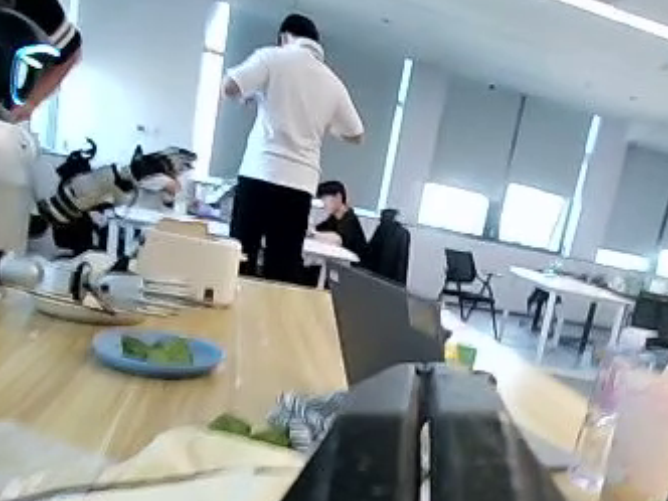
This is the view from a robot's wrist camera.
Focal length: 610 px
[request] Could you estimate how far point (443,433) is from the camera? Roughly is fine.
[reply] Approx. 7 centimeters.
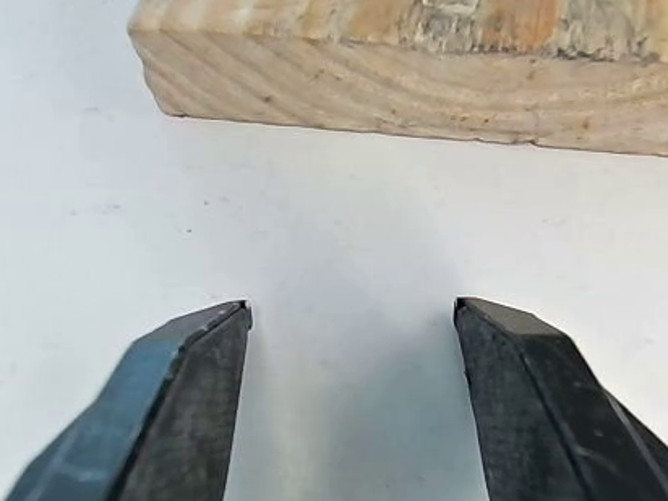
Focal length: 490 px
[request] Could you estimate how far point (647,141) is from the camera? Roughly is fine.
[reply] Approx. 12 centimeters.
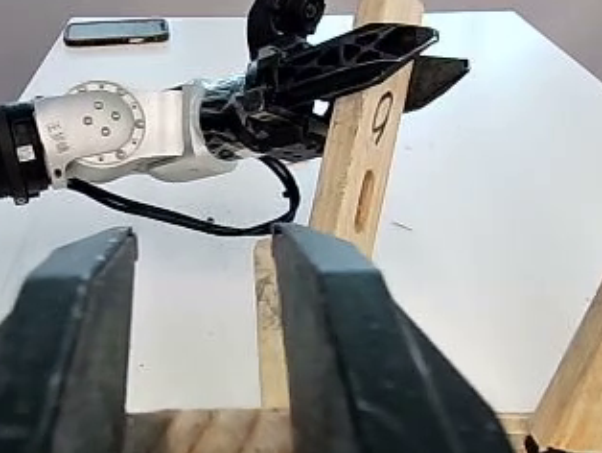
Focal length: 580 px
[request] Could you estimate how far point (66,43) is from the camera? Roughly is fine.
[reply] Approx. 81 centimeters.
